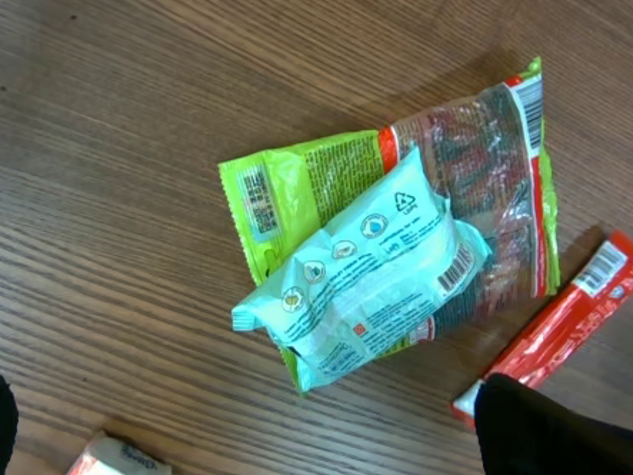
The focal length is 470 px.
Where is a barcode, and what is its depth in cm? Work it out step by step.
Pixel: (607, 262)
Opposite edges: (584, 290), (617, 249)
Size in the image = sqrt((617 - 584)**2 + (290 - 249)**2) = 53 px
Physical size ~ 3.5 cm
Distance = focal length * physical size / size in the image = 470 * 3.5 / 53 = 31.0 cm
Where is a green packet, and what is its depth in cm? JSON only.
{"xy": [290, 185], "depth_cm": 23.5}
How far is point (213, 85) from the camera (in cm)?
22.8
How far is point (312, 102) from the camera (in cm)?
23.8
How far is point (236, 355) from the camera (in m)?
0.270
